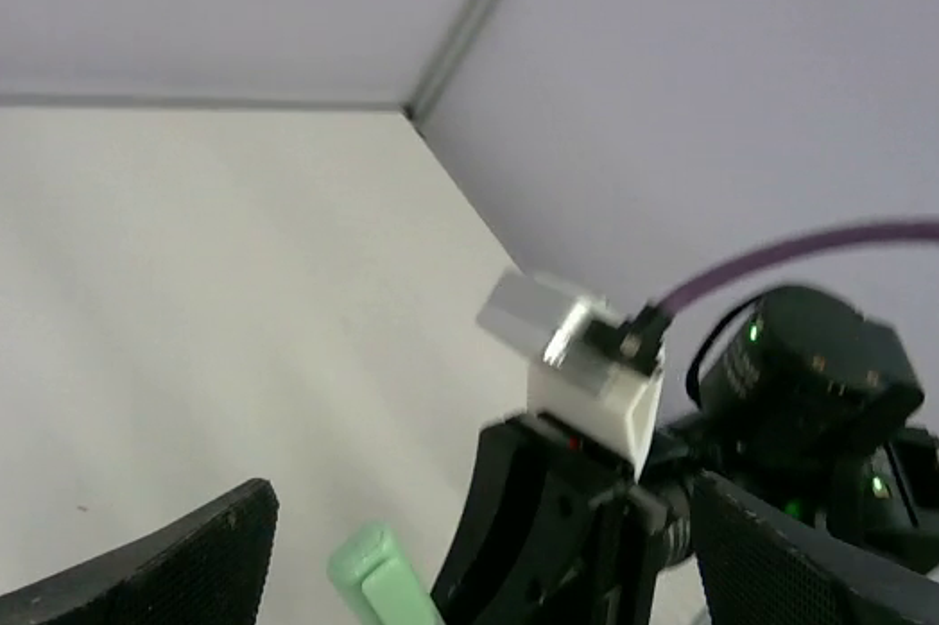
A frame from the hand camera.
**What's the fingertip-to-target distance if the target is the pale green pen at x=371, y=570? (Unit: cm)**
8 centimetres.

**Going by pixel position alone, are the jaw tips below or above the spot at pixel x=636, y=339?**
Below.

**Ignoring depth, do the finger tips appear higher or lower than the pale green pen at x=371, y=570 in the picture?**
Higher.

